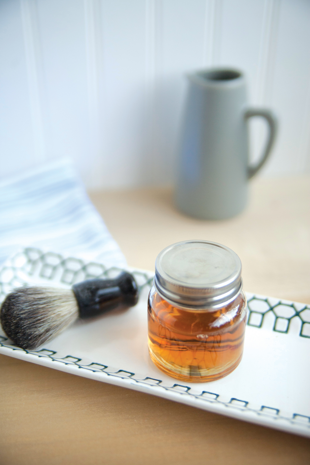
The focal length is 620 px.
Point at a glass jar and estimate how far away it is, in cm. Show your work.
Pixel: (196, 311)
Opposite edges: (195, 381), (198, 240)
Apparent span = sqrt((198 - 195)^2 + (381 - 240)^2) = 141 px
Physical span ≈ 9.7 cm
Depth = focal length * physical span / apparent span = 620 * 9.7 / 141 = 42.7 cm
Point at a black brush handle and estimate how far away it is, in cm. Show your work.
Pixel: (105, 294)
Opposite edges: (77, 301), (137, 287)
Apparent span = sqrt((137 - 77)^2 + (301 - 287)^2) = 62 px
Physical span ≈ 4.8 cm
Depth = focal length * physical span / apparent span = 620 * 4.8 / 62 = 48.0 cm
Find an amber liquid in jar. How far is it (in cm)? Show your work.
Pixel: (196, 338)
Opposite edges: (148, 336), (242, 341)
Apparent span = sqrt((242 - 148)^2 + (341 - 336)^2) = 94 px
Physical span ≈ 6.5 cm
Depth = focal length * physical span / apparent span = 620 * 6.5 / 94 = 42.9 cm
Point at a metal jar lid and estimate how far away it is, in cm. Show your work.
Pixel: (198, 274)
Opposite edges: (155, 271), (240, 277)
Apparent span = sqrt((240 - 155)^2 + (277 - 271)^2) = 85 px
Physical span ≈ 5.8 cm
Depth = focal length * physical span / apparent span = 620 * 5.8 / 85 = 42.3 cm
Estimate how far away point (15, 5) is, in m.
0.61
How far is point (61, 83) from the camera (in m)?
0.65
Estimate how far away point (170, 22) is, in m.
0.63
